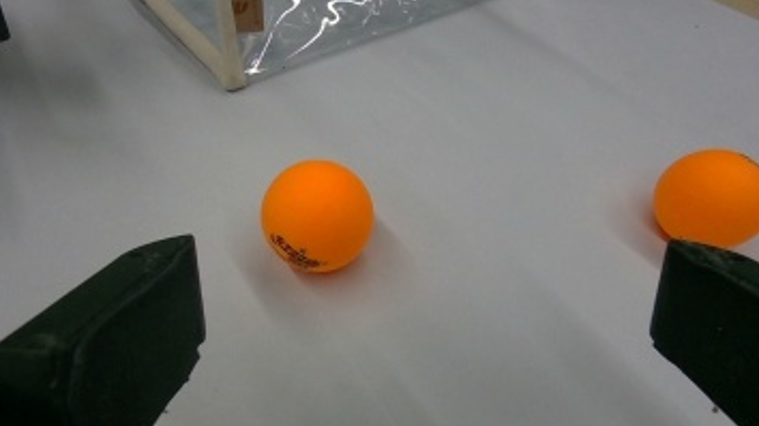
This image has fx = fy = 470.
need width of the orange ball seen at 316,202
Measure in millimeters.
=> approximately 38 mm
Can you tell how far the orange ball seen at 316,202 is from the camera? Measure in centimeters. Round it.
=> approximately 15 cm
